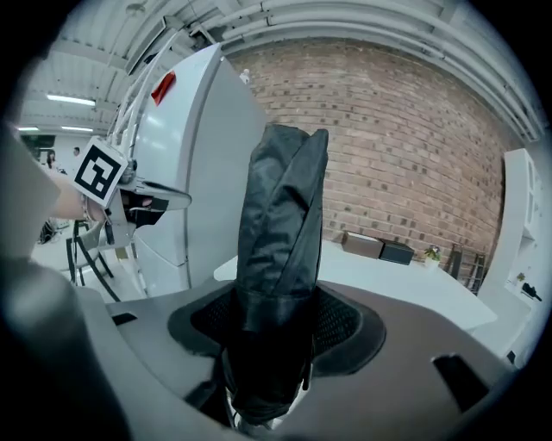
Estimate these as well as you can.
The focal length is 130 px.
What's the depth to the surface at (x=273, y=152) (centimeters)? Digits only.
8.3

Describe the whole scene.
A wide, round fisheye view shows an indoor room with a brick wall and pipes running along the ceiling. A dark folded fabric object stands upright in the centre foreground, with a pale table behind it holding small boxes and a plant. On the left are a tall white cabinet-like appliance and a device carrying a square black-and-white marker, while white shelving stands on the right.

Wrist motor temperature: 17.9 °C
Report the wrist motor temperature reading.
The wrist motor temperature is 17.9 °C.

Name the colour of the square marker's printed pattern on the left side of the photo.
The pattern is black on a white background.

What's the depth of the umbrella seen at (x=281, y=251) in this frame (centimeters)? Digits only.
8.1

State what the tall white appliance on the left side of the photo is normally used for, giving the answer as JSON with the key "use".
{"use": "keeping food and drinks cold"}

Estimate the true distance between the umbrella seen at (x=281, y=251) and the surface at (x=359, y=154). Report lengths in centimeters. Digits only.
84.4

